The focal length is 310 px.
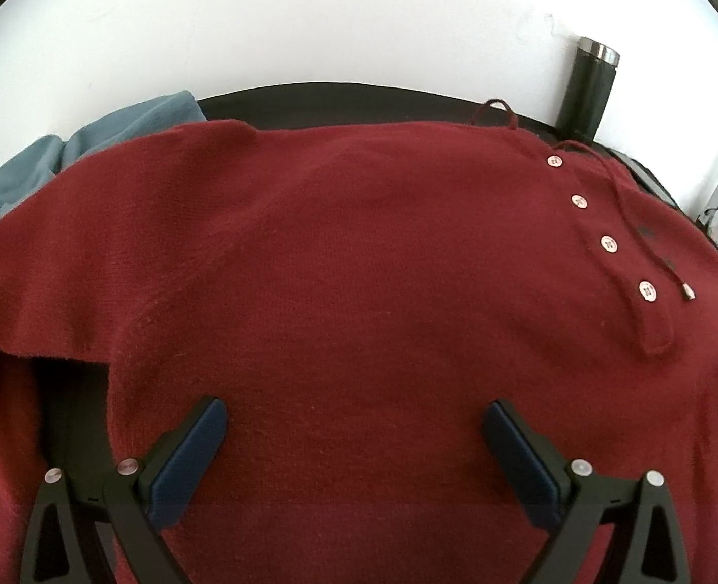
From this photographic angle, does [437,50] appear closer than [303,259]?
No

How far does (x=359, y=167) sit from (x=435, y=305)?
81 mm

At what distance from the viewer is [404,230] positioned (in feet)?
0.439

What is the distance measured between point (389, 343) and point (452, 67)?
16.13 inches

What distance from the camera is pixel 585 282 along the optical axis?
0.121 m

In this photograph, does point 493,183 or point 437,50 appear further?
point 437,50

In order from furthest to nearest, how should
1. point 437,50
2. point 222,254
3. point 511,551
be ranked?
point 437,50
point 222,254
point 511,551

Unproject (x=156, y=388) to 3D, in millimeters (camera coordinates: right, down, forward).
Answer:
(-74, 35, 92)

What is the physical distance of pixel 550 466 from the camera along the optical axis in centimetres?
5.9

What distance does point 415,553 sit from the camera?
2.78 inches

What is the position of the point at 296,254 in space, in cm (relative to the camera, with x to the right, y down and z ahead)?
(-2.6, -1.5, 12.5)

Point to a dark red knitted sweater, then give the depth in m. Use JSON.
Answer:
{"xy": [362, 268], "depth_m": 0.123}

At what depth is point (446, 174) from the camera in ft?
0.499

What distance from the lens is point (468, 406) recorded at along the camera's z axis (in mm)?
98

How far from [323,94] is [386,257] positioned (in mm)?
299

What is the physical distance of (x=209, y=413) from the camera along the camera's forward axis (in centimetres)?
8.5

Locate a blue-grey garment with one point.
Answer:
(31,176)

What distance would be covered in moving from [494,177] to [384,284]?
98 mm

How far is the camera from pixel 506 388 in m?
0.100
